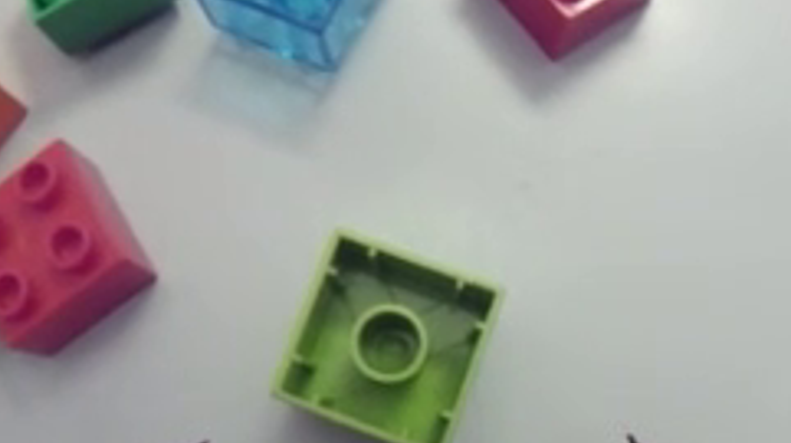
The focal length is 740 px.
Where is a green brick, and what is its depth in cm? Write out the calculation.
Pixel: (375, 372)
Opposite edges: (356, 427), (418, 261)
Apparent size = sqrt((418 - 356)^2 + (427 - 261)^2) = 177 px
Actual size ≈ 3.2 cm
Depth = focal length * actual size / apparent size = 740 * 3.2 / 177 = 13.4 cm
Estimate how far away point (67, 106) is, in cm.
15.9
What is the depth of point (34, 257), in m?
0.133
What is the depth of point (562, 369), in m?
0.146
